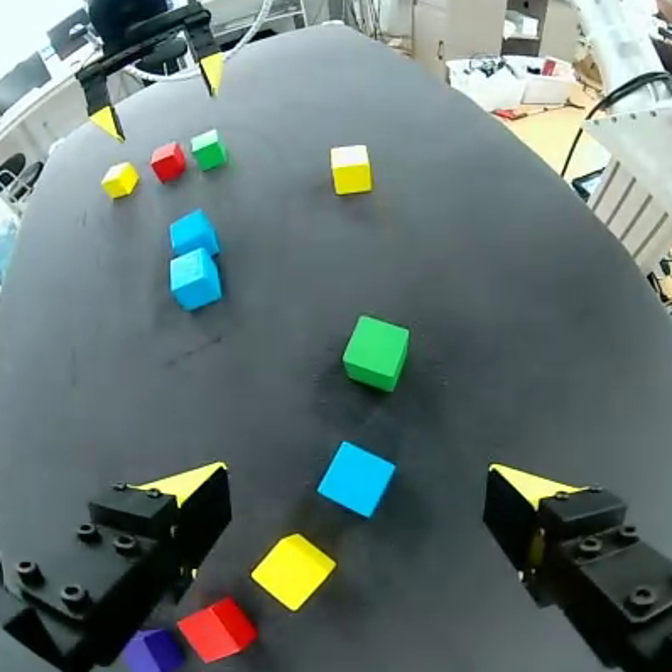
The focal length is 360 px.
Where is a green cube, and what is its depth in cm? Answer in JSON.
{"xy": [375, 353], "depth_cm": 19.6}
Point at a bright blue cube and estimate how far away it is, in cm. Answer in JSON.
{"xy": [195, 274], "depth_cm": 23.1}
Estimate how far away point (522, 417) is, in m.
0.201
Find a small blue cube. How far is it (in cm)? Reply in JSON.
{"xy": [357, 480], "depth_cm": 16.9}
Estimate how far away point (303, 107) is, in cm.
36.8
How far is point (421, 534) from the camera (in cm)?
17.9
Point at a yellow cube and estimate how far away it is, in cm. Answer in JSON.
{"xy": [296, 568], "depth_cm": 15.1}
